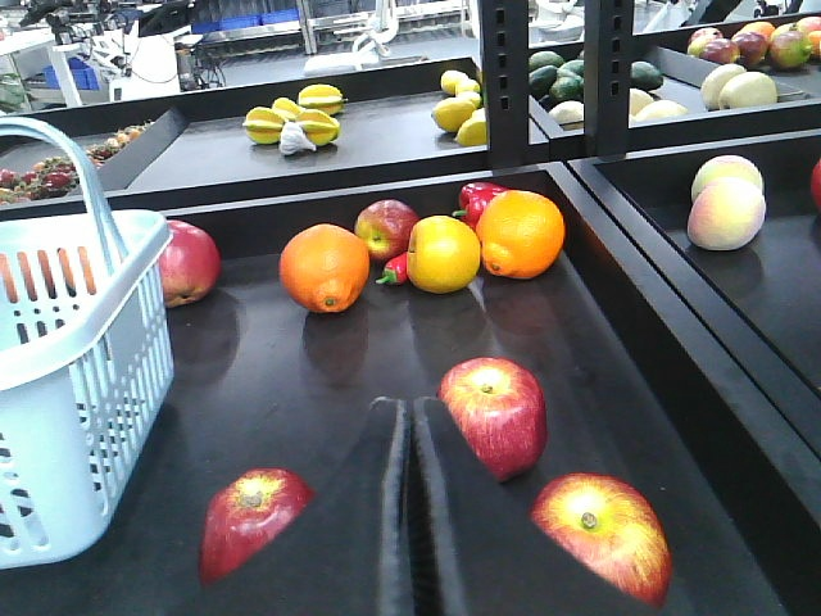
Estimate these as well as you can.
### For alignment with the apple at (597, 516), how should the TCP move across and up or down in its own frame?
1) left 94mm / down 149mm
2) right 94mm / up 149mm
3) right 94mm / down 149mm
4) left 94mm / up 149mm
3

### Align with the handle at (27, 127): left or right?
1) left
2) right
1

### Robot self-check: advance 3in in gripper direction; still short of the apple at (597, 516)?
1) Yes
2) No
1

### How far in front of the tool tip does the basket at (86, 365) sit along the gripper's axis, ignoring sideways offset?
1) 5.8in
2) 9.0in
2

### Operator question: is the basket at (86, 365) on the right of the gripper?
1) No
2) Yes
1

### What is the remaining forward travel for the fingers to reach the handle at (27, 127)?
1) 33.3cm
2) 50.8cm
1

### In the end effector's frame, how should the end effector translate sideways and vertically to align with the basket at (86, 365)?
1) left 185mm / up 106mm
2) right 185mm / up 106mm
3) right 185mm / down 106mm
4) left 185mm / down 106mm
4

